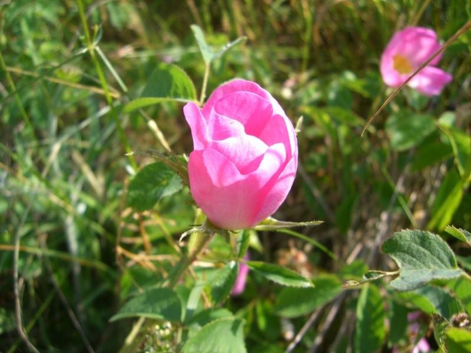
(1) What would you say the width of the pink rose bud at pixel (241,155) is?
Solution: Around 2.4 cm.
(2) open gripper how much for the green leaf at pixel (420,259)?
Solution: Around 1.4 cm.
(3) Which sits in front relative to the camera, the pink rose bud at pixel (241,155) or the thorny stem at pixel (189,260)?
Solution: The pink rose bud.
